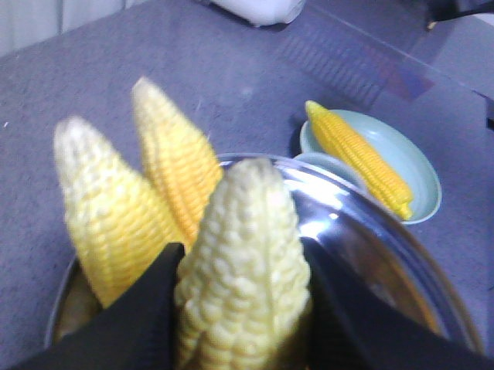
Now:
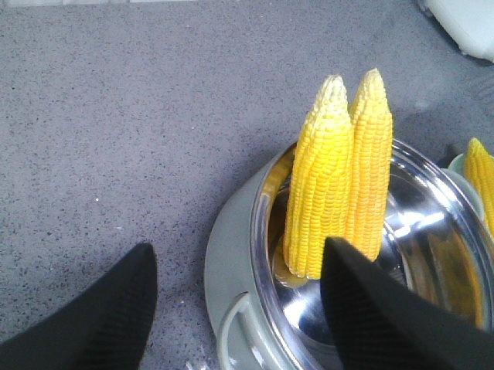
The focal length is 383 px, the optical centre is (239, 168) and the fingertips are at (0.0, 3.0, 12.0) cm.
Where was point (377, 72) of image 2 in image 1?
[146, 84]
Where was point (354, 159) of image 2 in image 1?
[182, 221]
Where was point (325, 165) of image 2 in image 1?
[133, 270]
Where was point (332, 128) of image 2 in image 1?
[108, 208]
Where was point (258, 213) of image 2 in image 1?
out of view
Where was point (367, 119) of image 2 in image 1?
[168, 156]
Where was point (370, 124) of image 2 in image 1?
[177, 161]
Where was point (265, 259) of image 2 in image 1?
out of view
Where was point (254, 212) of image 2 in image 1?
out of view
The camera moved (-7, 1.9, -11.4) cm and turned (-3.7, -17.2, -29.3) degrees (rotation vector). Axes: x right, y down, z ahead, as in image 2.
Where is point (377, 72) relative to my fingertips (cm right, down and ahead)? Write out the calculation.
Same point in image 1: (146, 84)
Lens distortion: small
Corrected for the turn = (146, 84) rotated by (3.7, 17.2, 29.3) degrees = (317, 53)
Shift in x = 317 − 377 = -60 px
Pixels from centre = 317 − 239 = 78 px
Depth = (focal length × move right − pixels from centre × move ahead) ÷ shift = (383 × (-7) − 78 × (-11.4)) ÷ (-60) = (-2681 − (-889.2)) ÷ (-60) = -1791.8 ÷ (-60) = 29.9 cm
Right of the camera = (x − centre x) × depth ÷ focal length = (377 − 239) × 29.9 ÷ 383 = 10.8 cm
Down from the camera = (y − centre y) × depth ÷ focal length = (72 − 168) × 29.9 ÷ 383 = -7.5 cm
Offset = (right, down, depth) − fingertips = (10.8, -7.5, 29.9) − (0.0, 3.0, 12.0) = (10.8, -10.5, 17.9) cm
Would closing now pinch that exact spot? no
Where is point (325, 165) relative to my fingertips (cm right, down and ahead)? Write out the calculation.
Same point in image 1: (133, 270)
Lens distortion: small
Corrected for the turn = (133, 270) rotated by (3.7, 17.2, 29.3) degrees = (219, 208)
Shift in x = 219 − 325 = -106 px
Pixels from centre = 219 − 239 = -20 px
Depth = (focal length × move right − pixels from centre × move ahead) ÷ shift = (383 × (-7) − (-20) × (-11.4)) ÷ (-106) = (-2681 − 228) ÷ (-106) = -2909 ÷ (-106) = 27.4 cm
Right of the camera = (x − centre x) × depth ÷ focal length = (325 − 239) × 27.4 ÷ 383 = 6.2 cm
Down from the camera = (y − centre y) × depth ÷ focal length = (165 − 168) × 27.4 ÷ 383 = -0.2 cm
Offset = (right, down, depth) − fingertips = (6.2, -0.2, 27.4) − (0.0, 3.0, 12.0) = (6.2, -3.2, 15.4) cm
Would closing now pinch that exact spot? no
